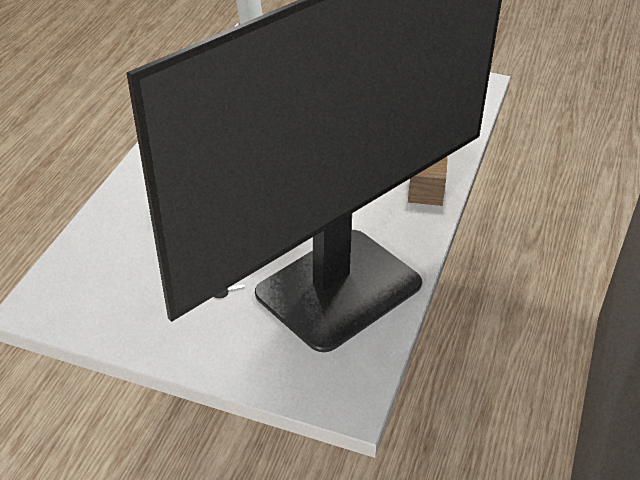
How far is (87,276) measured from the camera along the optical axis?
4.467ft

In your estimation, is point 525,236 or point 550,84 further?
point 550,84

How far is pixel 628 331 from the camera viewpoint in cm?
146.0

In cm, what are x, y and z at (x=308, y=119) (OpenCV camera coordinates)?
(-1.4, -14.7, 107.1)

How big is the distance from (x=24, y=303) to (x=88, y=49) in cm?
187.4

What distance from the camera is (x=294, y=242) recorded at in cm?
119.0

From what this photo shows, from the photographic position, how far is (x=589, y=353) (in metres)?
2.051

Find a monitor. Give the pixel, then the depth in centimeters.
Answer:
(305,149), 109.9 centimeters

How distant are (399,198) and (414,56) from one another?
38.9cm

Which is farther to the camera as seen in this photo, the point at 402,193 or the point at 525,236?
the point at 525,236

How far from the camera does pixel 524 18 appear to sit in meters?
3.177

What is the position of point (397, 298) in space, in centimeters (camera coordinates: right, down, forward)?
(11.6, 8.8, 131.9)

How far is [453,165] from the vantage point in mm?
1568

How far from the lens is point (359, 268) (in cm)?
136.4

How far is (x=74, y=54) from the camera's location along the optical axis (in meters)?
2.979

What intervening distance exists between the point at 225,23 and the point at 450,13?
210.0 cm

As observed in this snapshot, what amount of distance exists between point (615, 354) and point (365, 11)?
2.797 ft

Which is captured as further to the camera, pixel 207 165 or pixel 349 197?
pixel 349 197
